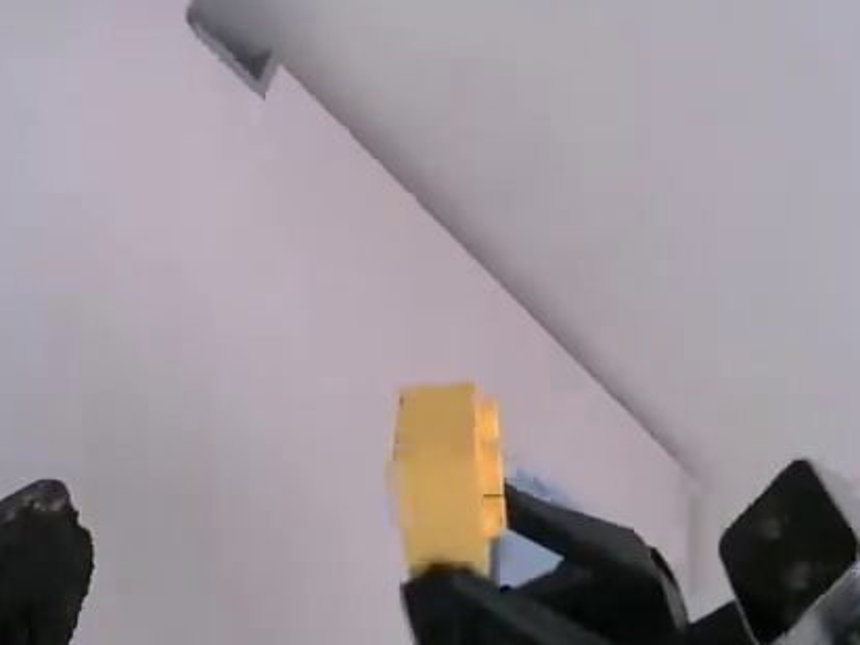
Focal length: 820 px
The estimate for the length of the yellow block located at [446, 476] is 1.6 inches.
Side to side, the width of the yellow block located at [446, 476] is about 1.0 inches.
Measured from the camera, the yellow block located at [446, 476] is 7.2 inches away.
